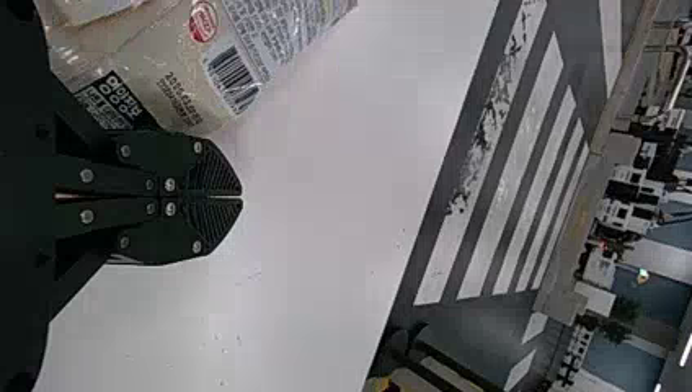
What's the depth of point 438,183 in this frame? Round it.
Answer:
204 cm
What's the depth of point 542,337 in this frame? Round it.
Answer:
738 cm
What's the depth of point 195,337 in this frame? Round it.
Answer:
24 cm
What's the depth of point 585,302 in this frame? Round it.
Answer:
660 cm
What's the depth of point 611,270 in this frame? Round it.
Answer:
745 cm
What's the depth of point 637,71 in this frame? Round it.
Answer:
555 cm
